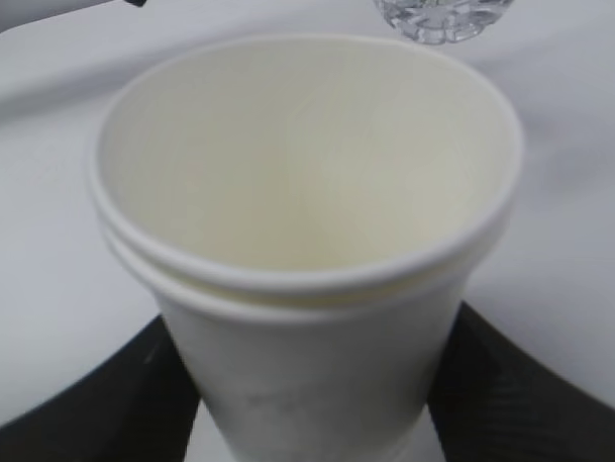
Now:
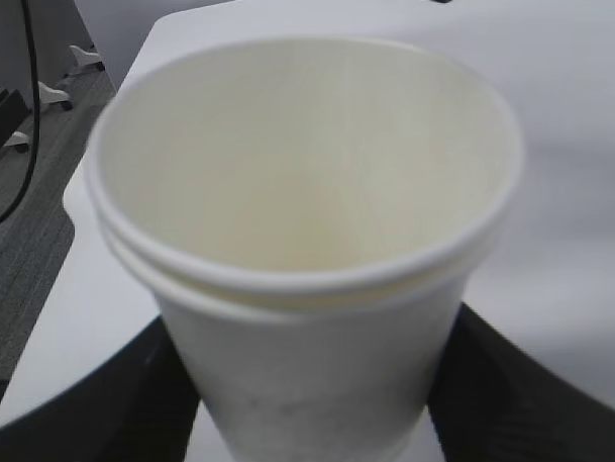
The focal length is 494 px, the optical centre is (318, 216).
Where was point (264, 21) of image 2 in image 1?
[117, 23]
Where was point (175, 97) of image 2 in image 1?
moved
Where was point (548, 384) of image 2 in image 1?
on the gripper
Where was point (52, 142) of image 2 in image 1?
out of view
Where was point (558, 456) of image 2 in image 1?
on the gripper
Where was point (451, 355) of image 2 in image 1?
on the gripper
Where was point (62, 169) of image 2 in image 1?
out of view
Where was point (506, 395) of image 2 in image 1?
on the gripper
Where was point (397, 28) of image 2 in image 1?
[252, 20]
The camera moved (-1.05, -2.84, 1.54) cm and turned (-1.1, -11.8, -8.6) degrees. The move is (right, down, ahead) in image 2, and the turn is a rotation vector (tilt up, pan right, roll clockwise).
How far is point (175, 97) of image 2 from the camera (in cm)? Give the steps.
Same point in image 1: it moved, so can't triangulate
Depth ≈ 10.1 cm
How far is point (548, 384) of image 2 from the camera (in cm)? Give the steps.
Same point in image 1: it moves with the camera, so can't triangulate
Depth ≈ 7.9 cm
